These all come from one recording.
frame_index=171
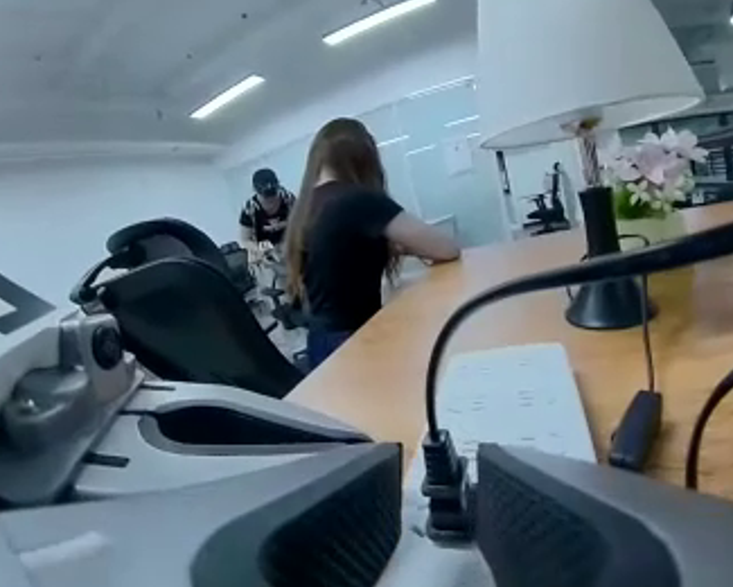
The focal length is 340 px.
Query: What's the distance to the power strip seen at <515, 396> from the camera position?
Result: 18.4 cm
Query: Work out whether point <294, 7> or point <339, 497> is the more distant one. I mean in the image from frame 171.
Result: point <294, 7>
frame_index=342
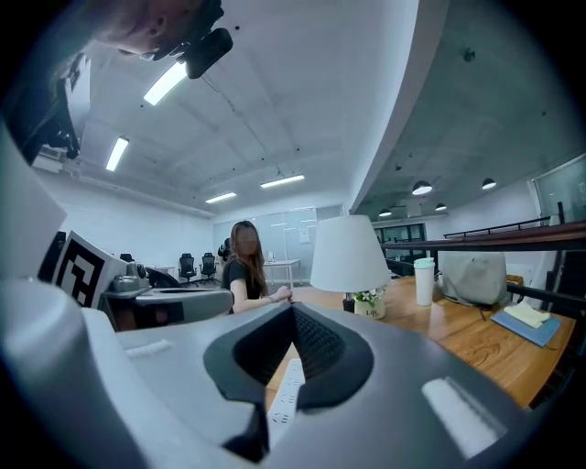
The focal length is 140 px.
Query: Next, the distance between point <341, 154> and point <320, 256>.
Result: 420.4 cm
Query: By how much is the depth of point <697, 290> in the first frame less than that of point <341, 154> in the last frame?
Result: 326.2 cm
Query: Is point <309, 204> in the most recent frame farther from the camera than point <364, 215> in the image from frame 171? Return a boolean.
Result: true
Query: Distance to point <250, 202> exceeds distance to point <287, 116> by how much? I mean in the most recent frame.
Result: 259.2 cm
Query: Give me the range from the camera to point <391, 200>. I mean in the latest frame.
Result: 505.6 cm
